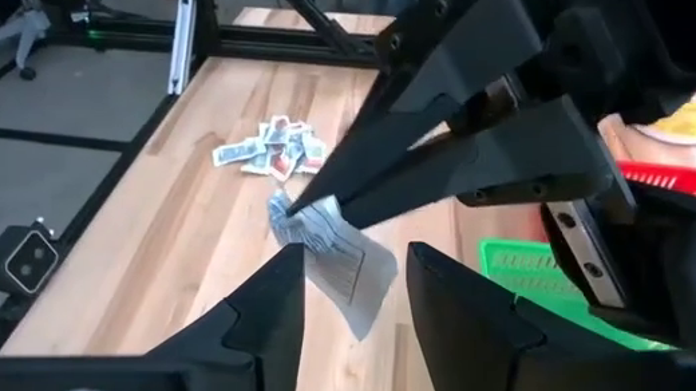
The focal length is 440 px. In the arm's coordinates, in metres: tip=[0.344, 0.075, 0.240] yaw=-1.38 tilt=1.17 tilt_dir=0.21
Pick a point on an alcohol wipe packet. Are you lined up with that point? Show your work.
Alcohol wipe packet: pixel (333, 251)
Going straight down, the gripper lands at: (367, 265)
Gap right in the picture ≈ -0.009 m
Gap up in the picture ≈ 0.003 m
Picture right, in the arm's axes = (cos(yaw), sin(yaw)) = (cos(-1.38), sin(-1.38)) = (0.190, -0.982)
Picture up, in the arm's axes = (-sin(yaw), cos(yaw)) = (0.982, 0.190)
Move = gap right * picture right + gap up * picture up = -0.009 * (0.190, -0.982) + 0.003 * (0.982, 0.190) = (0.001, 0.009) m
New position = tip + move = (0.344, 0.075) + (0.001, 0.009) = (0.345, 0.084) m
Length of the move = sqrt(0.001^2 + 0.009^2) = 0.009 m
Lined up (within 0.02 m)? 0.009 < 0.02, so yes
